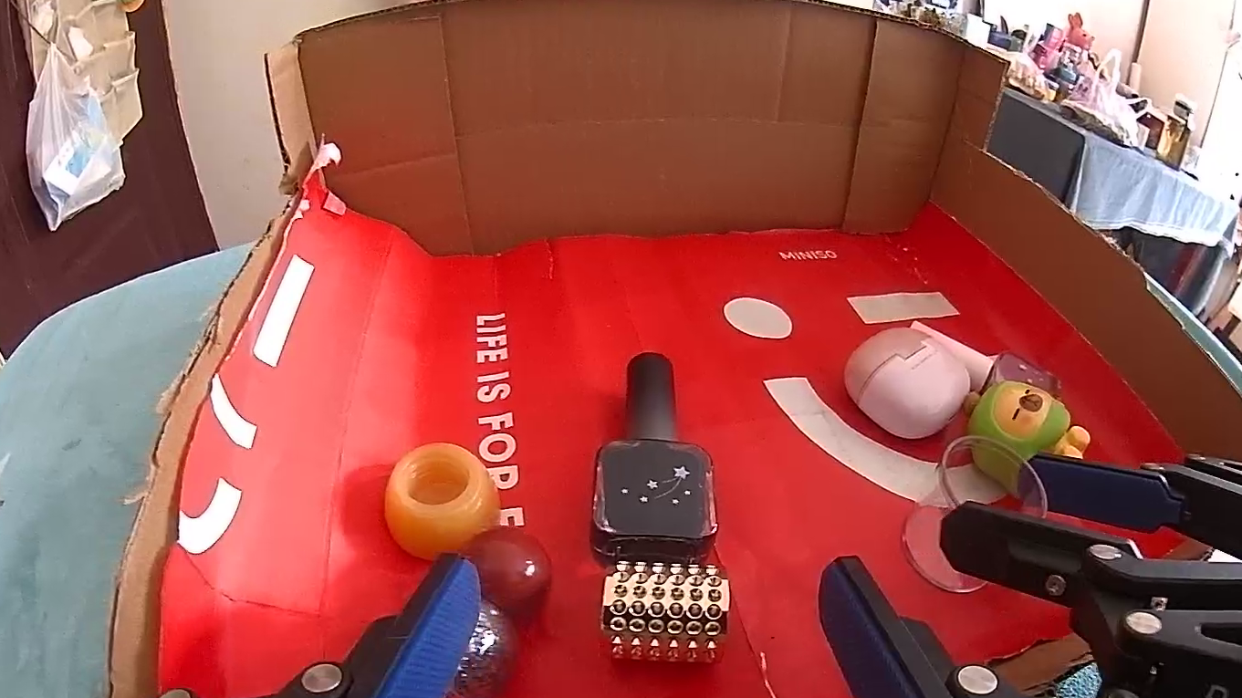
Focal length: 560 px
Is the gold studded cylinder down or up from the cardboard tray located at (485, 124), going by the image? down
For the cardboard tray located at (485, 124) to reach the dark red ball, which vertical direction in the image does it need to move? down
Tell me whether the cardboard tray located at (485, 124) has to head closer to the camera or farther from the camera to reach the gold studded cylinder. closer
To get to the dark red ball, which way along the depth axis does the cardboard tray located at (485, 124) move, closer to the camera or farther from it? closer
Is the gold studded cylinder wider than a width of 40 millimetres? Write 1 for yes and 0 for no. 0
